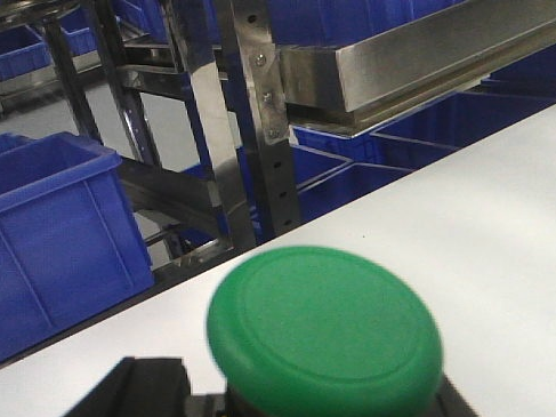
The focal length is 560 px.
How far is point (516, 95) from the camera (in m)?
1.515
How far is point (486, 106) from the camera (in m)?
1.585
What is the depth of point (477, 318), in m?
0.498
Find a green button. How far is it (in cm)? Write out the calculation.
Position in the image: (324, 336)
Edge pixels: (212, 299), (439, 382)
Apparent span = √((439 − 212)² + (382 − 299)²) = 242 px
Physical span ≈ 3.7 cm
Depth = focal length × physical span ÷ apparent span = 560 × 3.7 ÷ 242 = 8.6 cm
